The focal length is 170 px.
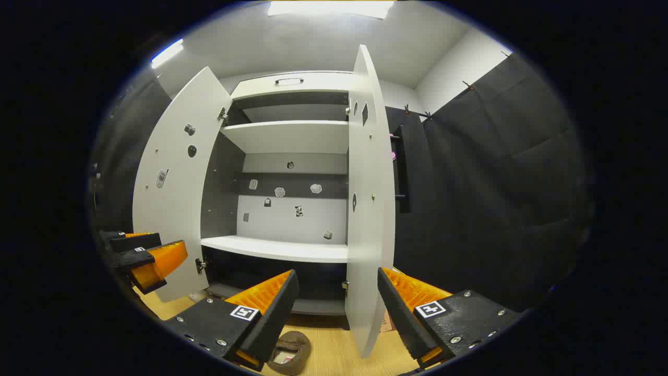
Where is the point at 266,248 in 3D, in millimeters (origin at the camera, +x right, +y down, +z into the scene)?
(-231, 219, 508)

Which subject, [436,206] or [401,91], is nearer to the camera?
[436,206]

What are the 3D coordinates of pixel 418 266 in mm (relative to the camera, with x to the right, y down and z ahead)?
(470, 475, 771)

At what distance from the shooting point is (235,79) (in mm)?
1394

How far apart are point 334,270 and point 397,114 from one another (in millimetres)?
1206

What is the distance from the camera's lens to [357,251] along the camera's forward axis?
0.999ft

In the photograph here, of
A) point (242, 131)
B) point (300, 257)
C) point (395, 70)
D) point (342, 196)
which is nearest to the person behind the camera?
point (300, 257)

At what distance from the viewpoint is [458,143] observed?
0.754 metres

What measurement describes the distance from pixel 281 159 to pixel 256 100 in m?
0.365

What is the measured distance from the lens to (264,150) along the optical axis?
2.463 feet

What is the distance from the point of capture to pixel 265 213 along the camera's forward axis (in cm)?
75.4

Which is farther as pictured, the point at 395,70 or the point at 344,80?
the point at 395,70

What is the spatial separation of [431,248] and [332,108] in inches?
37.98

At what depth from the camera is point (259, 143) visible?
660 mm

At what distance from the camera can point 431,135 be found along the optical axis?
3.291ft

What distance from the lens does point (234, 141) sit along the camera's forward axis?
1.987ft

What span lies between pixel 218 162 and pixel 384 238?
2.126 feet
